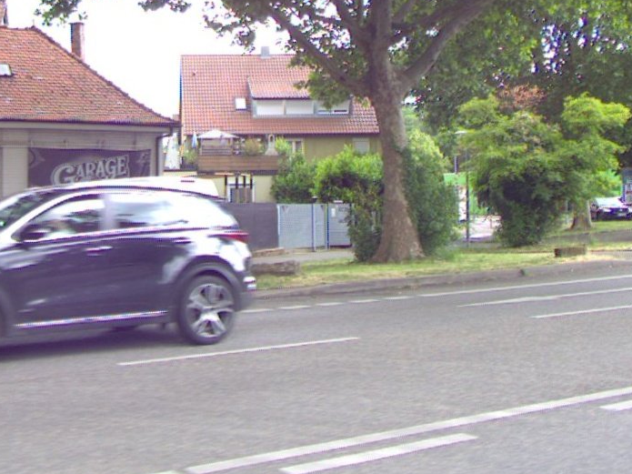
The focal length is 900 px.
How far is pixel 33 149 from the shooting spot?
83.1ft

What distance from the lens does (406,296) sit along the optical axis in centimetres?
1375

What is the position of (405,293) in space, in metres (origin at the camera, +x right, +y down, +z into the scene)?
(1.26, 0.80, 14.17)

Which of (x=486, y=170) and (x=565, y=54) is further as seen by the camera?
(x=565, y=54)

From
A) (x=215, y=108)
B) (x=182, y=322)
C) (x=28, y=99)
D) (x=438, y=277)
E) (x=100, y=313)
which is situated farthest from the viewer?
(x=215, y=108)

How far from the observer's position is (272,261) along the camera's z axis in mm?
9930

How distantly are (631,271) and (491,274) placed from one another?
239cm

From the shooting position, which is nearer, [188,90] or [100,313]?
[100,313]

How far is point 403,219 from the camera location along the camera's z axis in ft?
71.1

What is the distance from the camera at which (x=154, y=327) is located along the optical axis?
10.1 m

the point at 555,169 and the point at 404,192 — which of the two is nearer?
the point at 404,192

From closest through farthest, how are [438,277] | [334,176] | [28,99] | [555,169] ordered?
[438,277]
[28,99]
[555,169]
[334,176]

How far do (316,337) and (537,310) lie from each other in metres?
3.64

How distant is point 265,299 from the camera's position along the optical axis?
9828 mm

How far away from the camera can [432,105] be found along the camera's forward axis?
163ft

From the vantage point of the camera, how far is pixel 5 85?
2569 cm

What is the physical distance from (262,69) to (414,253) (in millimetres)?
43958

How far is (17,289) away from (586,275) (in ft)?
39.2

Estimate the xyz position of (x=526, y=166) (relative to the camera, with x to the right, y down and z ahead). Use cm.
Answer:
(660, -227, 3110)

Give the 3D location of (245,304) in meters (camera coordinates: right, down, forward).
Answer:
(-0.75, 0.68, 9.57)

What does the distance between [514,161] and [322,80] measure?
9.56 meters

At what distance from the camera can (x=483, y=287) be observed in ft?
49.7

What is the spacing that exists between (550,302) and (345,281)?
427 centimetres
